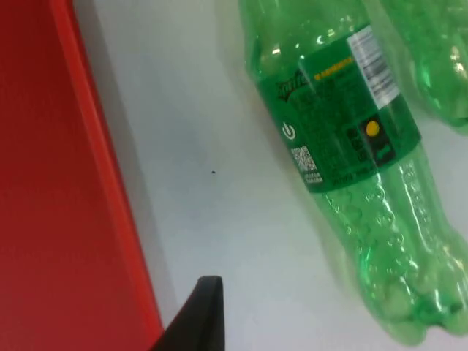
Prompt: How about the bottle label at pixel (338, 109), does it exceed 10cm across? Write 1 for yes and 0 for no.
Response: 0

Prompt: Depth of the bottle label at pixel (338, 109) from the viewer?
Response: 7in or so.

